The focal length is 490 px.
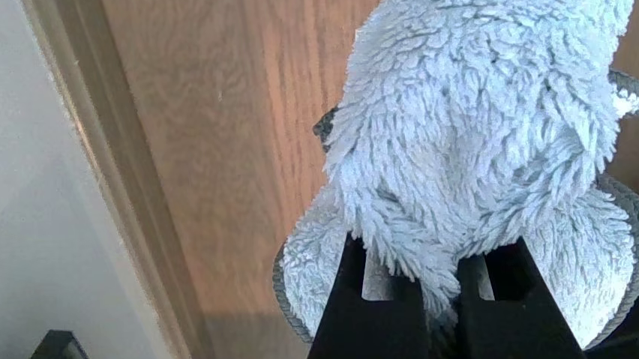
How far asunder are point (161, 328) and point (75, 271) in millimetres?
182

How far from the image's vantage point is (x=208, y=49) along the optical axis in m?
0.492

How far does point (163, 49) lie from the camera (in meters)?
0.501

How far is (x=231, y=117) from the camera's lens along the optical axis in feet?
1.747

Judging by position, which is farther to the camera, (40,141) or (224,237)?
(224,237)

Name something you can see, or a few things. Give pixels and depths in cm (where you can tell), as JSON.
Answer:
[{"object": "floor", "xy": [214, 86], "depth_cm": 51.4}, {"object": "fuzzy pale blue-grey cloth", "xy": [493, 86]}]

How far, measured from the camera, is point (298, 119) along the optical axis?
517mm

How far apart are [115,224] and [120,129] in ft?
0.343

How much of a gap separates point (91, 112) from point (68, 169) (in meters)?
0.059

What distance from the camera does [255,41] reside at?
18.77 inches

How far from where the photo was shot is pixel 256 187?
0.582 meters

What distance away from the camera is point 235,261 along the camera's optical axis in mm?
662

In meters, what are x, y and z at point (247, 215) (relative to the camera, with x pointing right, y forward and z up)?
(-0.085, 0.611, -0.044)

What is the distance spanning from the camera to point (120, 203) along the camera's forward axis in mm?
557

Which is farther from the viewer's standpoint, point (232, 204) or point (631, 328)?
point (232, 204)

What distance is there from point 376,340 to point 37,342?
48.1 cm

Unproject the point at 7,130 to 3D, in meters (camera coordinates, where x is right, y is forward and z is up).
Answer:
(-0.247, 0.422, 0.040)
